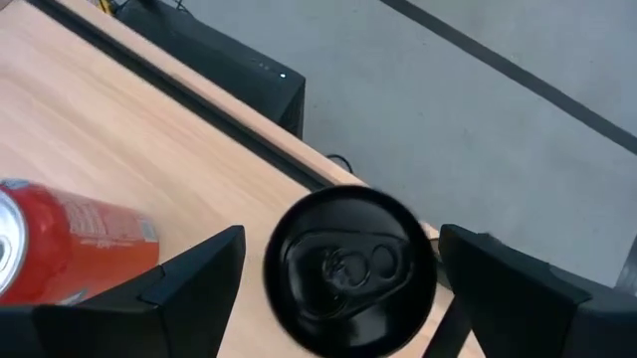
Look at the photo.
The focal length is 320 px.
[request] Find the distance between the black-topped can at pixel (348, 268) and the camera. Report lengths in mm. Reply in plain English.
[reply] Approximately 112 mm.
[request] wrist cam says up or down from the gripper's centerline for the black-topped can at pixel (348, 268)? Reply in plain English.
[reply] Move down in the image.
